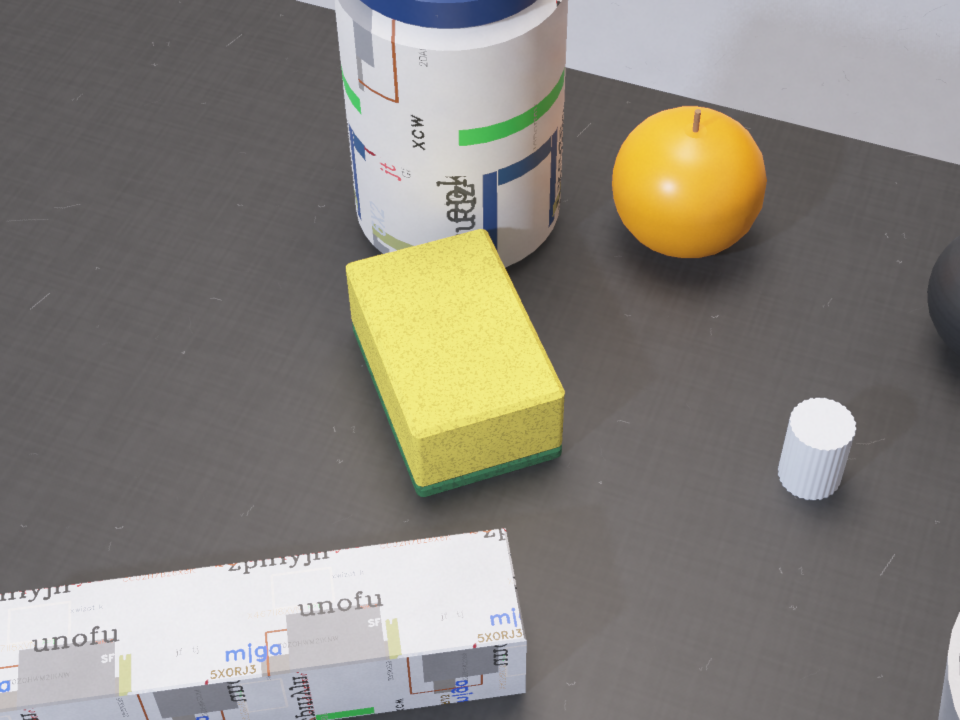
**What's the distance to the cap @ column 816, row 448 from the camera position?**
Looks like 558 mm.

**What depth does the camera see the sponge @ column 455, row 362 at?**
Estimated at 573 mm.

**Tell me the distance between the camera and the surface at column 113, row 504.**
Around 584 mm.

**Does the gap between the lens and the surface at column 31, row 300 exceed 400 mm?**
yes

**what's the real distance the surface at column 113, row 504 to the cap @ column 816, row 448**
~256 mm

